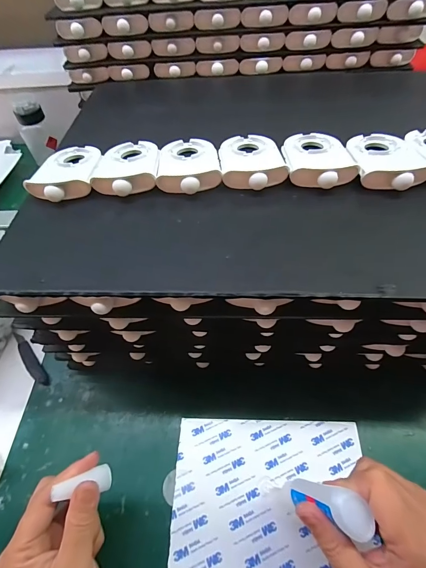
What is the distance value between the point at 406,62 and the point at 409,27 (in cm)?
4.0

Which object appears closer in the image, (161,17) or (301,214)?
(301,214)

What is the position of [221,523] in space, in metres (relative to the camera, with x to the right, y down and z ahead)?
(0.008, 0.207, 0.268)

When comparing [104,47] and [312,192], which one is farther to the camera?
[104,47]

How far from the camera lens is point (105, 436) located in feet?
1.022

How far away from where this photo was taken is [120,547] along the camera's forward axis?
0.260m

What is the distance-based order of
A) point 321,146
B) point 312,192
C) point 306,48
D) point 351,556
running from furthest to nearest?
point 306,48 → point 321,146 → point 312,192 → point 351,556

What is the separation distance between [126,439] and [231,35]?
0.496 metres

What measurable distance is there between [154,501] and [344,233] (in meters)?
0.285

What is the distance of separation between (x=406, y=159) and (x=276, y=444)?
0.946 feet

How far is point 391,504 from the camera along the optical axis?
0.607ft

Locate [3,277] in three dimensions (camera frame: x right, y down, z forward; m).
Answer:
(-0.158, -0.005, 0.234)

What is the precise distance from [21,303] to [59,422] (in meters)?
0.160

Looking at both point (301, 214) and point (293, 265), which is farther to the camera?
point (301, 214)

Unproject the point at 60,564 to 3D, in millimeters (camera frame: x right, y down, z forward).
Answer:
(-100, 183, 202)

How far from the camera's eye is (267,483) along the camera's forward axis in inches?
11.18

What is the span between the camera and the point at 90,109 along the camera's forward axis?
396 millimetres

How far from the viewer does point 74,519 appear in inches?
8.27

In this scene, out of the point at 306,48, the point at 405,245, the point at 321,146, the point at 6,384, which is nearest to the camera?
the point at 405,245

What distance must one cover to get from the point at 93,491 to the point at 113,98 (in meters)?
0.447

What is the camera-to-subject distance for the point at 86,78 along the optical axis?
428 millimetres

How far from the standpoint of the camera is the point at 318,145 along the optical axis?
298 mm

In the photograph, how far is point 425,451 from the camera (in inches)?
11.53
